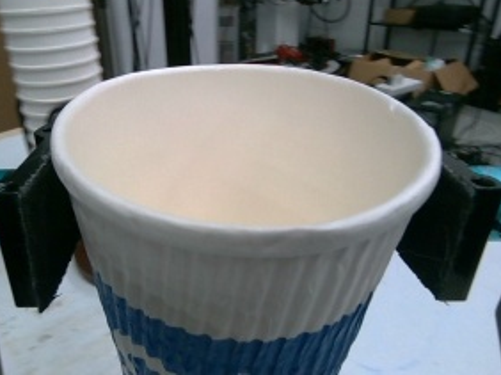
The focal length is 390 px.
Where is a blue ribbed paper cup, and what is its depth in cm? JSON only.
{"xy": [249, 173], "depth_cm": 11.6}
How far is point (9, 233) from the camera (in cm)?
7.5
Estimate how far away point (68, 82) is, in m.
0.339
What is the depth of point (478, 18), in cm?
249.3
